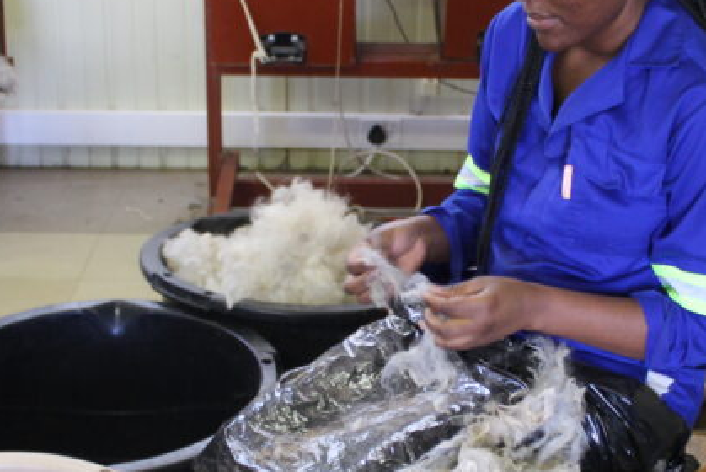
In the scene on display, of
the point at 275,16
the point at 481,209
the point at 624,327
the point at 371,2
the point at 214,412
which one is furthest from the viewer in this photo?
the point at 371,2

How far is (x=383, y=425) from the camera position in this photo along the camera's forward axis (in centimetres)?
160

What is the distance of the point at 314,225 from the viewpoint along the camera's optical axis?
2.45 metres

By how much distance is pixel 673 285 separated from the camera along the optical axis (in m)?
1.55

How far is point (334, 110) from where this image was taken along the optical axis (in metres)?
4.07

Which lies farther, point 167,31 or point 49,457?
point 167,31

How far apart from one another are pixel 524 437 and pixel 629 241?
29cm

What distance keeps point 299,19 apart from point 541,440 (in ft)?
6.41

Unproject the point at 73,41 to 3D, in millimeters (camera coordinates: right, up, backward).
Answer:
(-838, 583, -4053)

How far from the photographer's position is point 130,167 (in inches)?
168

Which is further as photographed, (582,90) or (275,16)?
(275,16)

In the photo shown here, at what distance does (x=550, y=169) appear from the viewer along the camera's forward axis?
1658mm

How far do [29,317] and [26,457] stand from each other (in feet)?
1.64

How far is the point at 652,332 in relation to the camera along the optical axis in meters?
1.53

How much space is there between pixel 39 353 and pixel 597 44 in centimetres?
114

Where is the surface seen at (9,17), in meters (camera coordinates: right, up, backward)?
(-1.02, 0.65, -4.04)

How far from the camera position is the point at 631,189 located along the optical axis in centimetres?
156

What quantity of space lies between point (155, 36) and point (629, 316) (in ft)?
8.99

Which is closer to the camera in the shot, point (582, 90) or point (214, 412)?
point (582, 90)

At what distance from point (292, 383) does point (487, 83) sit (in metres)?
0.50

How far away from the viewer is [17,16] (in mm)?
4037

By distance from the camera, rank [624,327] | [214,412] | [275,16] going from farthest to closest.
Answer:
[275,16]
[214,412]
[624,327]

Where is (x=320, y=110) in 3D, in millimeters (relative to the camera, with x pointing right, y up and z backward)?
(-96, 384, -4083)
